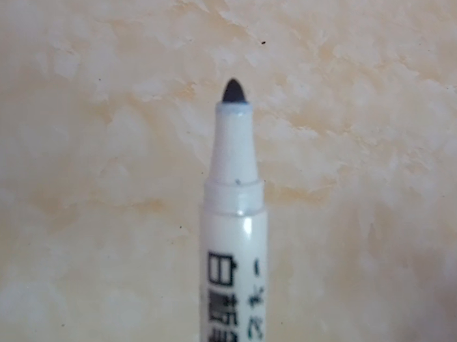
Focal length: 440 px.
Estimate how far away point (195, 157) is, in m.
0.274
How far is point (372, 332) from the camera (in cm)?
28.9
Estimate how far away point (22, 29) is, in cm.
25.3
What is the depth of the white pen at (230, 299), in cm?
8.2
